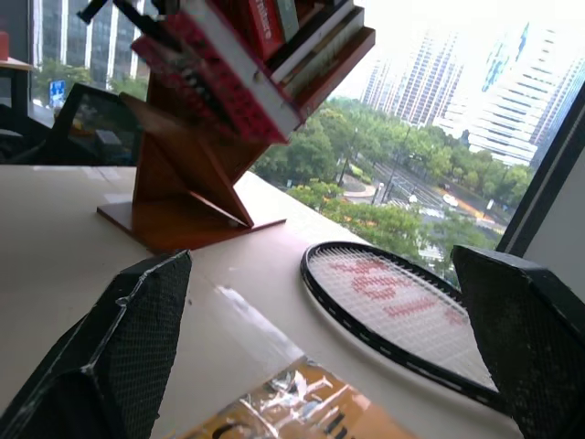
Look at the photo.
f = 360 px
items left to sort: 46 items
1. Would you say the bookshelf at (186, 197) sits under 90 cm away from the camera?
Yes.
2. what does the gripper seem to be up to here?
maybe reaching for something on the table
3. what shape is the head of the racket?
it's a rounded oval.
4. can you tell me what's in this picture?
a gripper's two black fingers are over a pale tabletop by a window, with a tilted wooden rack of books, a racket and a brownish printed package, and trees and tall buildings outside.
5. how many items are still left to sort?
there are 46 items left to sort.
